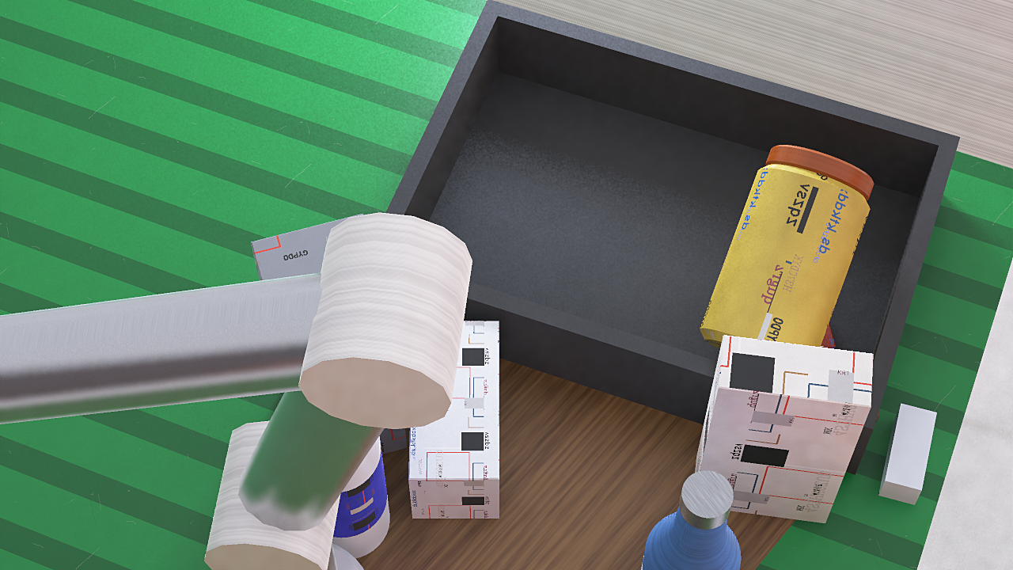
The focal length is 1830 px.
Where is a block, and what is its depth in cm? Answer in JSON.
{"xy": [908, 454], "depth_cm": 129.9}
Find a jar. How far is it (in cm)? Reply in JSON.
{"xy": [790, 249], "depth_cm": 126.0}
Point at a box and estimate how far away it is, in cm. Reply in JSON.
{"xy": [784, 424], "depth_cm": 117.6}
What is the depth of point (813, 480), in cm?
124.0
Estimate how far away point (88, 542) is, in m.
1.290
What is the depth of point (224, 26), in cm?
152.3
